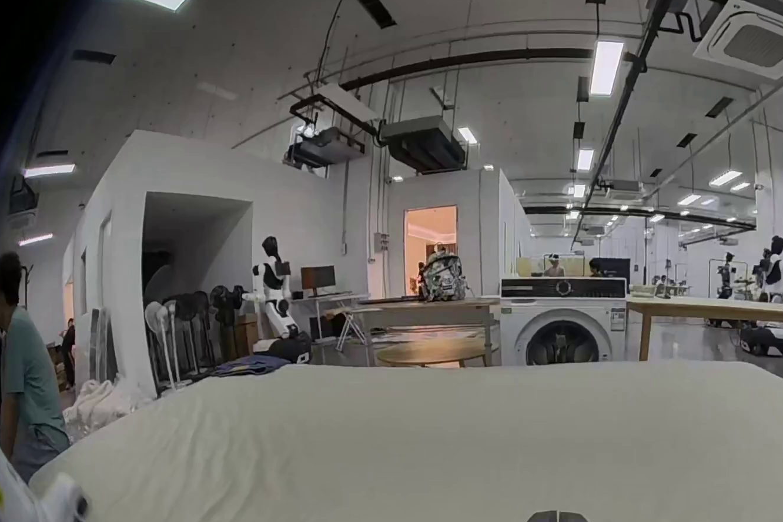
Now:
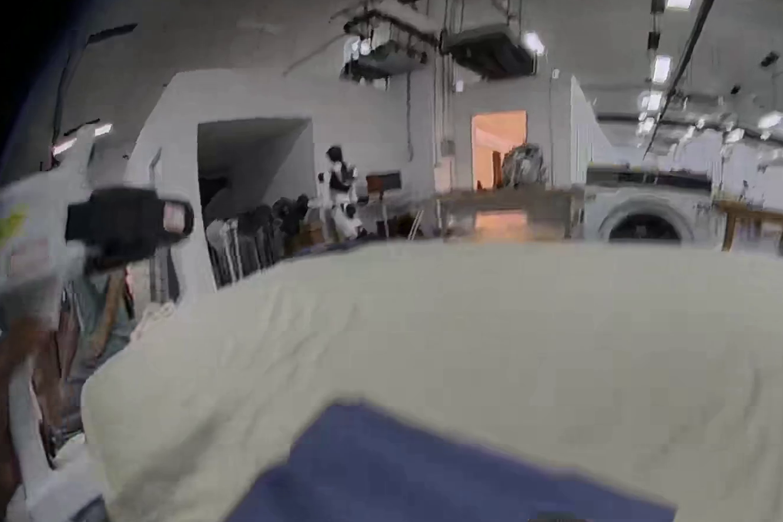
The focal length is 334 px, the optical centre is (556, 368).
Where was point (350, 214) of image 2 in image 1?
[283, 310]
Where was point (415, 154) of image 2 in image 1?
[349, 248]
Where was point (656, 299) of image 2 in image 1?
[547, 458]
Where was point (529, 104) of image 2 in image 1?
[460, 198]
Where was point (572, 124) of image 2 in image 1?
[500, 219]
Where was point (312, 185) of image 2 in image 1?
[248, 276]
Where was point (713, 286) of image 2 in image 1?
[613, 425]
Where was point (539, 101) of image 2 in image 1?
[470, 196]
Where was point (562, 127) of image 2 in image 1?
[491, 222]
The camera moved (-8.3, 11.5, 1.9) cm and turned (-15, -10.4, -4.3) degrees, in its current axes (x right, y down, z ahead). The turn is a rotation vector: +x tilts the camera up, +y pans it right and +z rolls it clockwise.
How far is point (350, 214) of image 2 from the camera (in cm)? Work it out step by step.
Match in image 1: (283, 310)
Lens distortion: too large to triangulate
Depth ≈ 317.4 cm
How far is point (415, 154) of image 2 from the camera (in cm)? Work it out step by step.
Match in image 1: (349, 248)
Lens distortion: too large to triangulate
Depth ≈ 501.0 cm
